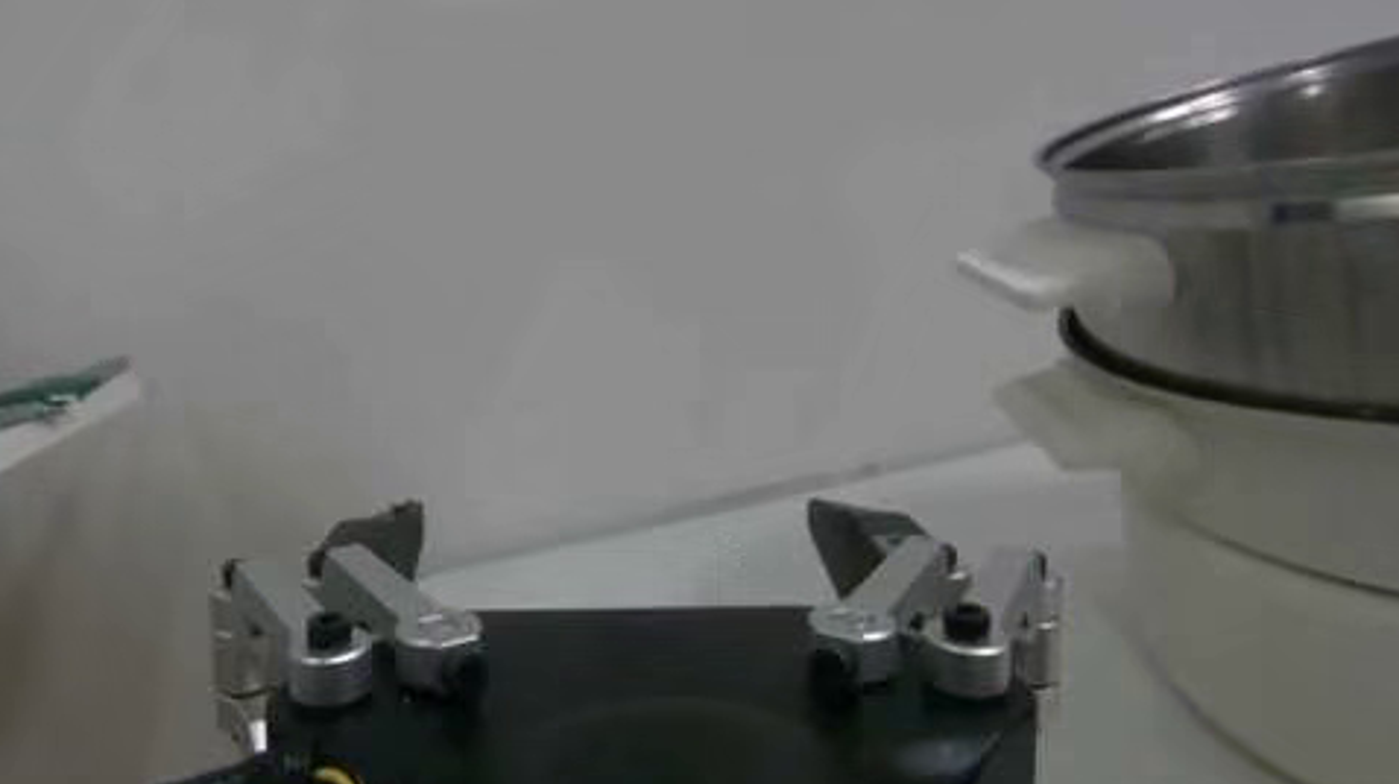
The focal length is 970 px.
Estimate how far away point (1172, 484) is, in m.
0.325
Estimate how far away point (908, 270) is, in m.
0.645
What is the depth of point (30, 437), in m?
0.491
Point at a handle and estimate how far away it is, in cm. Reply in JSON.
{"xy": [1058, 267], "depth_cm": 32.1}
